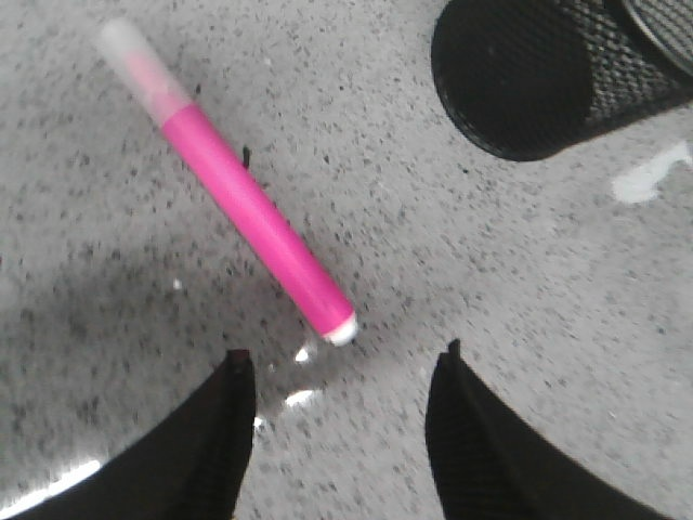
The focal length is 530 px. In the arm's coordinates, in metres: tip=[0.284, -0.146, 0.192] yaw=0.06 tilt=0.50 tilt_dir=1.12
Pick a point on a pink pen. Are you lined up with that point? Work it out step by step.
Pink pen: at (188, 130)
Going straight down, the gripper lands at: (279, 340)
Offset right in the image ≈ -0.036 m
Offset up in the image ≈ 0.072 m
Image right, in the arm's axes = (cos(yaw), sin(yaw)) = (cos(0.06), sin(0.06)) = (0.998, 0.060)
Image up, in the arm's axes = (-sin(yaw), cos(yaw)) = (-0.060, 0.998)
Move = offset right × image right + offset up × image up = -0.036 × (0.998, 0.060) + 0.072 × (-0.060, 0.998) = (-0.040, 0.070) m
Goal = tip + move = (0.284, -0.146) + (-0.040, 0.070) = (0.244, -0.076) m
Distance to move = √((-0.040)² + 0.070²) = 0.081 m
Lined up (within 0.02 m)? 0.081 ≥ 0.02, so no
